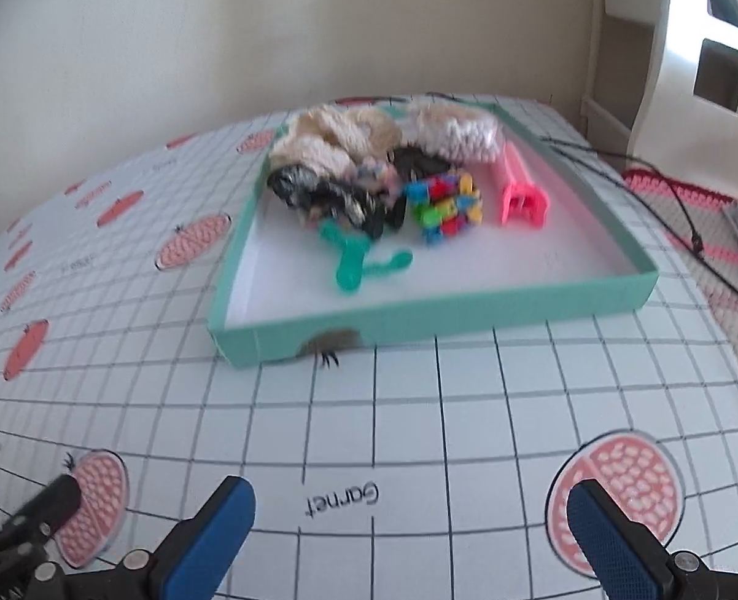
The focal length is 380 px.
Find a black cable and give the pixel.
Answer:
(683, 212)

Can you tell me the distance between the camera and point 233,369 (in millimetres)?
185

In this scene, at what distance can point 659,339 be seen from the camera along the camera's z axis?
0.532 ft

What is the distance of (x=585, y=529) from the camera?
76mm

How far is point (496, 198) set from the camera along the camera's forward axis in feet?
0.86

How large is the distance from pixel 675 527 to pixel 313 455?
161 mm

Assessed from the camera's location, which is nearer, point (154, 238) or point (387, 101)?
point (154, 238)

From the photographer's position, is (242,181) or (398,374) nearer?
(398,374)

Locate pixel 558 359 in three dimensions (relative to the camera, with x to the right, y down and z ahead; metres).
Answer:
(0.090, 0.026, 0.163)

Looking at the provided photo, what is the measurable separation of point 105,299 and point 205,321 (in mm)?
128

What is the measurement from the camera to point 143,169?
18.98 inches

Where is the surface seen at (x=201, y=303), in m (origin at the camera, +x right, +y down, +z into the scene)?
(-0.108, -0.001, 0.228)

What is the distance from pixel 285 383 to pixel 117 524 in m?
0.12

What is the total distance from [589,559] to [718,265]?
28.8cm

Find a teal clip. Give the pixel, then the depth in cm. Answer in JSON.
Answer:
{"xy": [362, 254], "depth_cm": 21.2}

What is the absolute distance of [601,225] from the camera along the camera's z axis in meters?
0.21

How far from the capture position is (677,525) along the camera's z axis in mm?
96

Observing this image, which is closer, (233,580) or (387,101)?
(233,580)

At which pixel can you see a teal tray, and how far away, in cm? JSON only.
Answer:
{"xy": [463, 310], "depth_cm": 16.6}

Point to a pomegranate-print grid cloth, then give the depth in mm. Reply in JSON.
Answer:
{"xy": [401, 402], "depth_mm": 159}

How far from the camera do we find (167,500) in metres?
0.14
